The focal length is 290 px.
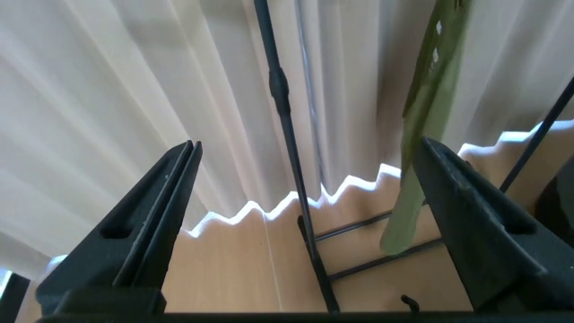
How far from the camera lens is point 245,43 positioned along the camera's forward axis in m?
0.67

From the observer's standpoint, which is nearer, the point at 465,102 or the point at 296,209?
the point at 465,102

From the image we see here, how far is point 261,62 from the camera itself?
724mm

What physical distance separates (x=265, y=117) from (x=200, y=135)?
19.2 centimetres

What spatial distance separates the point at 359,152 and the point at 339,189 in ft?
0.85

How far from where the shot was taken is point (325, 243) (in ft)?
3.76

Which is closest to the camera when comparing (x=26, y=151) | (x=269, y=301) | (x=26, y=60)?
(x=26, y=60)

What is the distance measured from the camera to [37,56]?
598mm

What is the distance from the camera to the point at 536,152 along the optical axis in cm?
122.8

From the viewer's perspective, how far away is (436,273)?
1.02 meters

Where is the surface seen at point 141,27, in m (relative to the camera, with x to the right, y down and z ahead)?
(-0.296, -0.279, 0.599)

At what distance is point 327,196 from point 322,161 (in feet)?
0.85

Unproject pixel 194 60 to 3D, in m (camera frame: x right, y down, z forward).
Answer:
(-0.206, -0.232, 0.663)

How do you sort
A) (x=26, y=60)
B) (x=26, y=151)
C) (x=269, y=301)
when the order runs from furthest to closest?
(x=269, y=301), (x=26, y=151), (x=26, y=60)

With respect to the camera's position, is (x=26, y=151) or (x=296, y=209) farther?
(x=296, y=209)

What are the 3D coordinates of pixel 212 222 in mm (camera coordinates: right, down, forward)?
(-317, 266, 1278)

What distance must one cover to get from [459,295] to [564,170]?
54.3 cm

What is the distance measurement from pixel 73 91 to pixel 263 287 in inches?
33.67

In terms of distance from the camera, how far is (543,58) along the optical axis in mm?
880

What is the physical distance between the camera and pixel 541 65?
900 mm

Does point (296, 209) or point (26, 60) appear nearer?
point (26, 60)

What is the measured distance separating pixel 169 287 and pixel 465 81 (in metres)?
1.28

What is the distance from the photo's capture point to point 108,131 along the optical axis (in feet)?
2.53
